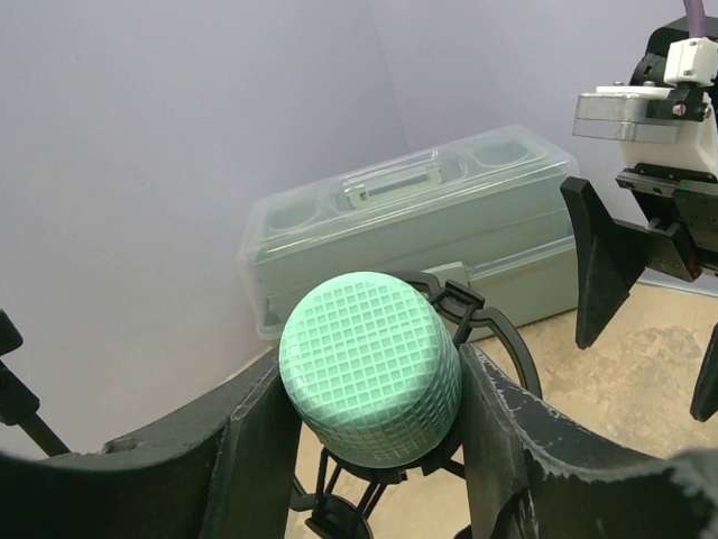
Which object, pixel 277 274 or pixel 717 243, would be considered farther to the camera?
pixel 277 274

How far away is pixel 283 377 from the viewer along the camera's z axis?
11.0 cm

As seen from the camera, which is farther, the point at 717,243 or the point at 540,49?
the point at 540,49

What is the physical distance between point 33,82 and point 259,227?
271 millimetres

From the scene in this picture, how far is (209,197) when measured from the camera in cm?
67.7

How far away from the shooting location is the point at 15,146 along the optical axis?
1.755ft

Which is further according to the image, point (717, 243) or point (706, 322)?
point (706, 322)

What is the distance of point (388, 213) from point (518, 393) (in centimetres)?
45.7

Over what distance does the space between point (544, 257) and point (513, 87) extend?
0.903 feet

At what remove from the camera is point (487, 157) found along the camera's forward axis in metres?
0.587

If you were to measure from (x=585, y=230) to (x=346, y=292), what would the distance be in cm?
24.8

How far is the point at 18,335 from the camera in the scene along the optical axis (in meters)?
0.328

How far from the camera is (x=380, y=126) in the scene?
850 mm

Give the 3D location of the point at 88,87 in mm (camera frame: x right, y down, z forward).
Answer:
(-299, -203, 568)

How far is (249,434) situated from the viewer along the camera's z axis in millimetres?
88

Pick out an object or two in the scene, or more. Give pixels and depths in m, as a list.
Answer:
- teal microphone (373, 365): 0.105 m
- translucent grey-green case (420, 225): 0.546 m

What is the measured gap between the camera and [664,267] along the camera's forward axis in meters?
0.308

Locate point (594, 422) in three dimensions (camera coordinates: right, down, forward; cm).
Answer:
(24.1, 15.7, 47.2)
